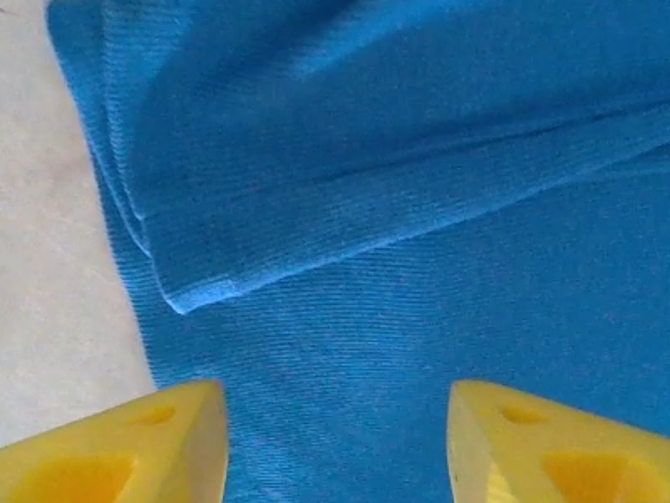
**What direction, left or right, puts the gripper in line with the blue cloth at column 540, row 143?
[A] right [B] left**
[A]

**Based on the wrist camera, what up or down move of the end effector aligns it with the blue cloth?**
0.6 cm up

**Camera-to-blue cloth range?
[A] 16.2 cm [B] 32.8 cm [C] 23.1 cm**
[A]

